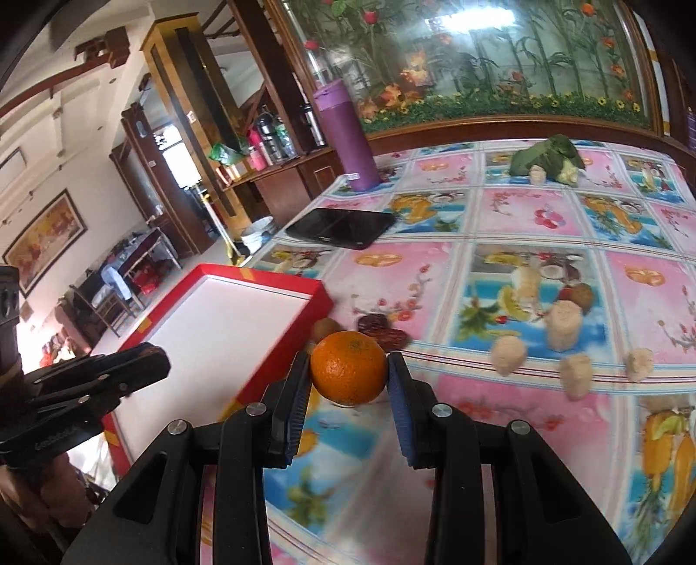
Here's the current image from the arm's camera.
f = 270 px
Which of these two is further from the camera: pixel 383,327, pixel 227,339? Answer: Pixel 227,339.
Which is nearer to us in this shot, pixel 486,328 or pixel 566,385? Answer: Pixel 566,385.
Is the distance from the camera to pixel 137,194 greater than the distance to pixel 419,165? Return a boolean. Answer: True
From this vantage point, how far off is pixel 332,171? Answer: Approximately 143.2 cm.
